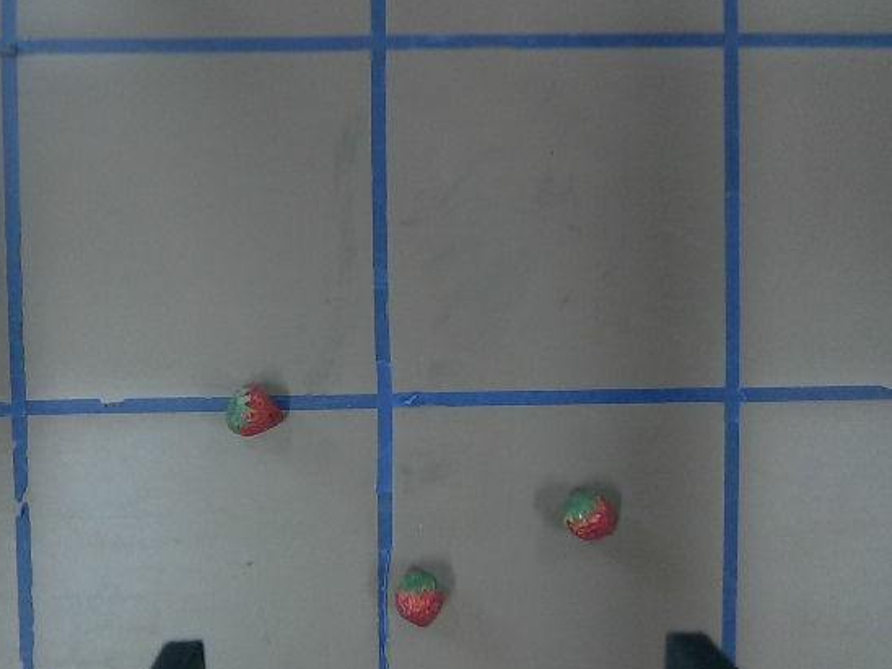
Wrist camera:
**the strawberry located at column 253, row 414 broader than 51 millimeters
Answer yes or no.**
No.

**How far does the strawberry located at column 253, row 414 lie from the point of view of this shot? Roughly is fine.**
Its depth is about 19 inches.

